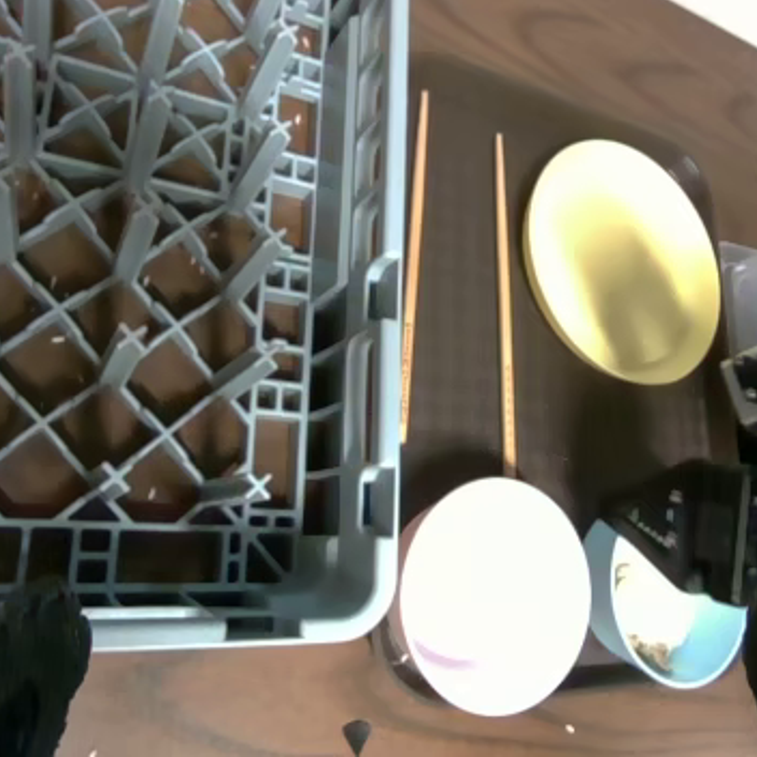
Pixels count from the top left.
Input: fingertips to the light blue bowl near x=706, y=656 under 20 centimeters? Return a boolean.
Output: False
